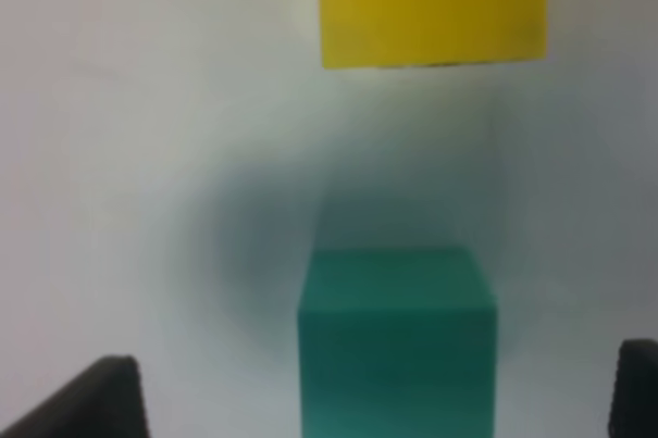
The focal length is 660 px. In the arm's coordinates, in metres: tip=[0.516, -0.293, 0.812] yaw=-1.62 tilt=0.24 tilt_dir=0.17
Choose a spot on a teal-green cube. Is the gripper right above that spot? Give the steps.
Teal-green cube: at (397, 324)
Spot straight below the gripper: (363, 354)
Gap right in the picture: about 0.007 m
Gap up in the picture: about 0.006 m
Picture right, in the arm's axes = (cos(yaw), sin(yaw)) = (cos(-1.62), sin(-1.62)) = (-0.049, -0.999)
Picture up, in the arm's axes = (-sin(yaw), cos(yaw)) = (0.999, -0.049)
Move = gap right * picture right + gap up * picture up = 0.007 * (-0.049, -0.999) + 0.006 * (0.999, -0.049) = (0.006, -0.007) m
Goal = tip + move = (0.516, -0.293) + (0.006, -0.007) = (0.522, -0.300) m
Distance to move = sqrt(0.006^2 + (-0.007)^2) = 0.009 m
Lined up (within 0.02 m)? 0.009 < 0.02, so yes
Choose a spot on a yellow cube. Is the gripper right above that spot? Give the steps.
Yellow cube: at (397, 9)
Spot straight below the gripper: (363, 354)
Gap right in the picture: about 0.006 m
Gap up in the picture: about 0.065 m
Picture right, in the arm's axes = (cos(yaw), sin(yaw)) = (cos(-1.62), sin(-1.62)) = (-0.049, -0.999)
Picture up, in the arm's axes = (-sin(yaw), cos(yaw)) = (0.999, -0.049)
Move = gap right * picture right + gap up * picture up = 0.006 * (-0.049, -0.999) + 0.065 * (0.999, -0.049) = (0.065, -0.009) m
Goal = tip + move = (0.516, -0.293) + (0.065, -0.009) = (0.581, -0.302) m
Distance to move = sqrt(0.065^2 + (-0.009)^2) = 0.066 m
Lined up (within 0.02 m)? 0.066 >= 0.02, so no
